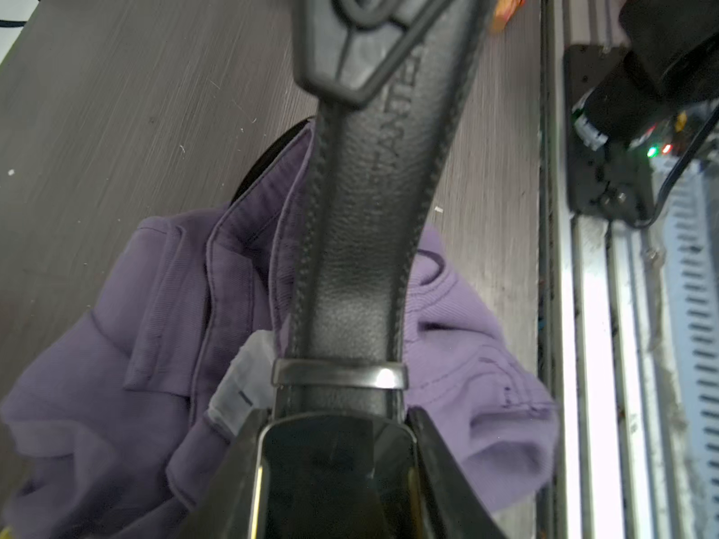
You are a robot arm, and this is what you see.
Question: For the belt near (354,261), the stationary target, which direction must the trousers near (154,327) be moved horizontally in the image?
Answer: right

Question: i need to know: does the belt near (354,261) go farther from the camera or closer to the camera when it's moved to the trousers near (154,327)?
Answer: farther

